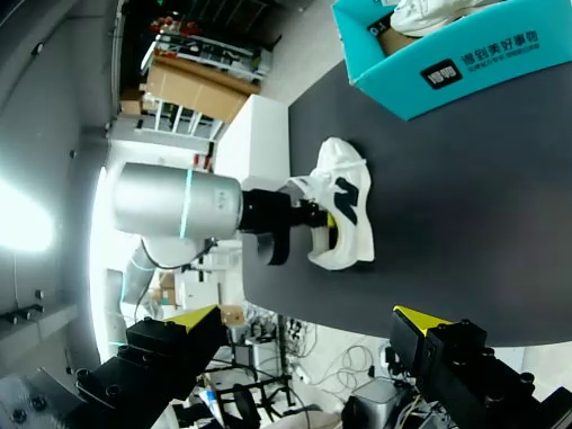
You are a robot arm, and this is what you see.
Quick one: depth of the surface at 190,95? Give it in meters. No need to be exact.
Approx. 3.2 m.
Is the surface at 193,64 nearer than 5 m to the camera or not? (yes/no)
Yes.
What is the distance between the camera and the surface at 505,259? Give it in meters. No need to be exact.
Approx. 0.2 m.
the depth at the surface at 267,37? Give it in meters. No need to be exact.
Approx. 3.5 m.
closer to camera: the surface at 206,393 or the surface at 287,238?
The surface at 287,238.
